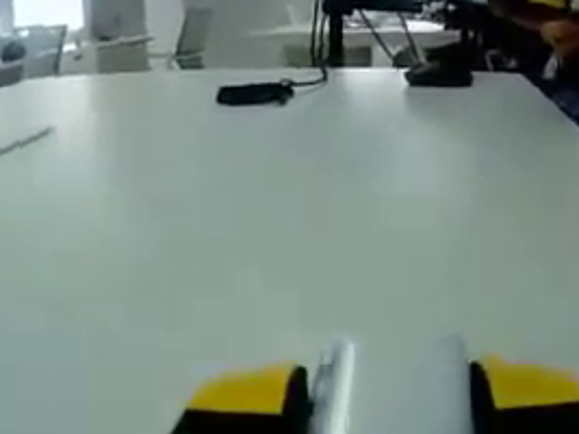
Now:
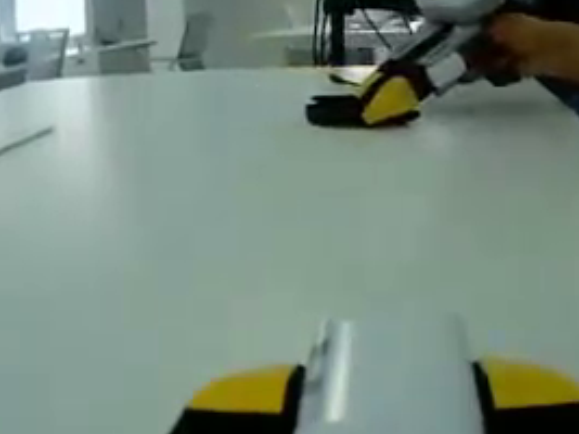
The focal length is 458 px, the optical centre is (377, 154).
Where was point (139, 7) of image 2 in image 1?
[137, 4]
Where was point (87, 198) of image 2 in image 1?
[89, 200]
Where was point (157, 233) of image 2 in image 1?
[159, 236]
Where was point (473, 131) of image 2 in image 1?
[470, 135]
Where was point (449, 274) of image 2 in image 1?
[446, 280]
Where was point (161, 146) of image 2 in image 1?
[161, 147]
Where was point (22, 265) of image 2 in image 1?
[26, 268]
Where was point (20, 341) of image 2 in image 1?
[27, 344]
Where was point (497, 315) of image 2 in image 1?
[492, 321]
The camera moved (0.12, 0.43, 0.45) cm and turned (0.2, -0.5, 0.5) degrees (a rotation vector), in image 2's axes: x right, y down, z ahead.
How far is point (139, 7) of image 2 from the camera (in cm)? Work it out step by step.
Same point in image 1: (137, 4)
Lens distortion: too large to triangulate
Depth by eye ≈ 361.1 cm
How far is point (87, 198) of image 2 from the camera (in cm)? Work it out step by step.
Same point in image 1: (89, 200)
Lens distortion: too large to triangulate
Depth by eye ≈ 25.0 cm
